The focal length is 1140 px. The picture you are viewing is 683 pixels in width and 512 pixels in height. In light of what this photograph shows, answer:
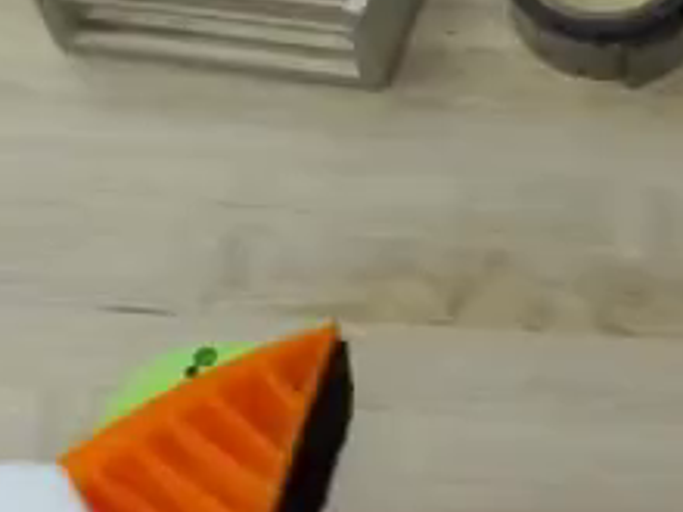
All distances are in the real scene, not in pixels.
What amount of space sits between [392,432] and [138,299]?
14.5 centimetres

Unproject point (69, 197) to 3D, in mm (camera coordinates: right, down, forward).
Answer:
(-132, -29, 613)

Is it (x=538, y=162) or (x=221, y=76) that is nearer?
(x=538, y=162)

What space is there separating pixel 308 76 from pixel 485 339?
19.5 centimetres

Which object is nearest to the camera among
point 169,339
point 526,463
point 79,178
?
point 526,463

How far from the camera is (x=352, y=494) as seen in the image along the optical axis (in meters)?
0.49

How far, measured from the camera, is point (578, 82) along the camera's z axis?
23.72 inches

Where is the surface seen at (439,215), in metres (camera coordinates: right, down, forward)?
(0.049, -0.020, 0.566)

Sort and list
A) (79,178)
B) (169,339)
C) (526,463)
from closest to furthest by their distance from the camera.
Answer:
(526,463)
(169,339)
(79,178)

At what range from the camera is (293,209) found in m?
0.58

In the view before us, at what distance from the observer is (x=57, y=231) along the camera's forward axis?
0.60m

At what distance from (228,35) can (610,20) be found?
0.21 m

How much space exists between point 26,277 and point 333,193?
0.15m

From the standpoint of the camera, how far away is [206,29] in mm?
648

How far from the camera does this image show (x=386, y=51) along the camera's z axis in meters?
0.62

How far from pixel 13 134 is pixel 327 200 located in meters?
0.18

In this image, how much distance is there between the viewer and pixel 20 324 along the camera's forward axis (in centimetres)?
57.1

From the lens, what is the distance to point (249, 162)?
1.993 feet

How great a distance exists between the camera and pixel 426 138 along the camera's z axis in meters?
0.60

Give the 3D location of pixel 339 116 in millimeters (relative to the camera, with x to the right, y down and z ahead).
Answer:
(1, -74, 617)

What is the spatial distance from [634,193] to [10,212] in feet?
1.02

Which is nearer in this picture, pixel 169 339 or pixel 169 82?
pixel 169 339
